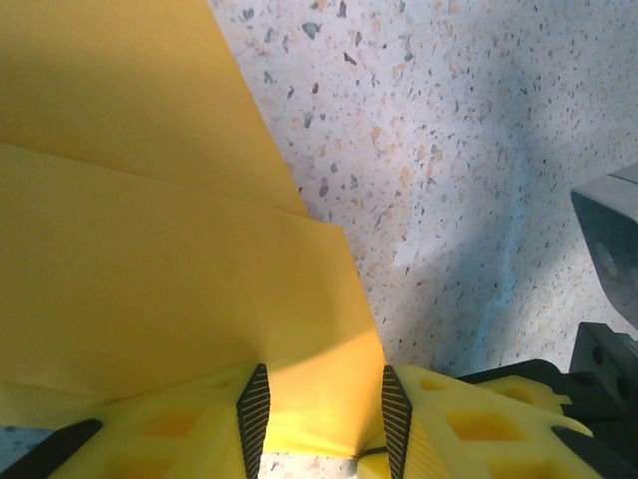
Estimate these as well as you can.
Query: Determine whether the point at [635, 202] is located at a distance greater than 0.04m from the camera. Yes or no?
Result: Yes
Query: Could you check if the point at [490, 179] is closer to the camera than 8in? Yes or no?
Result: Yes
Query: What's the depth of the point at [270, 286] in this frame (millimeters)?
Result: 90mm
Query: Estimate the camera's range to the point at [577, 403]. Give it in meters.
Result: 0.112m
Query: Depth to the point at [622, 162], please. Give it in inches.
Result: 9.0in
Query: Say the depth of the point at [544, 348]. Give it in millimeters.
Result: 221mm
